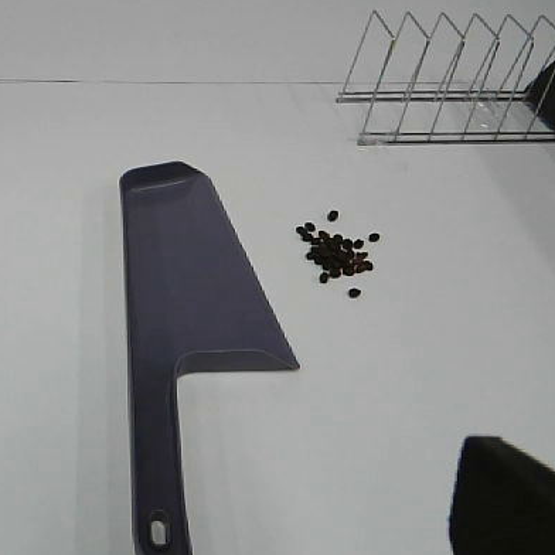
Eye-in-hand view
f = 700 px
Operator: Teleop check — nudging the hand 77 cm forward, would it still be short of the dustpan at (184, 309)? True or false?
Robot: false
